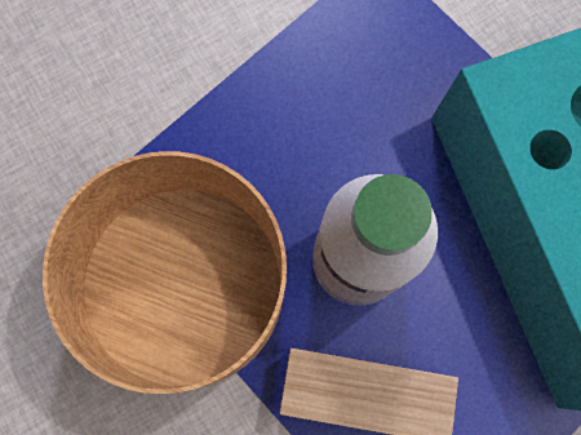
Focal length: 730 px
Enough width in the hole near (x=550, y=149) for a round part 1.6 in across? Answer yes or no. No.
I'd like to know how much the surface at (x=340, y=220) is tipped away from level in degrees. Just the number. 63
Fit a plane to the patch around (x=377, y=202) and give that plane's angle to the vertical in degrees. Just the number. 90
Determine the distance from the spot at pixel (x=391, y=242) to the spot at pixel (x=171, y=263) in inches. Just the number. 6.1
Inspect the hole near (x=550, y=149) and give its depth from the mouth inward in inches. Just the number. 1.3
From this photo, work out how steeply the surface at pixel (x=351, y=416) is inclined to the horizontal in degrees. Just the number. 0
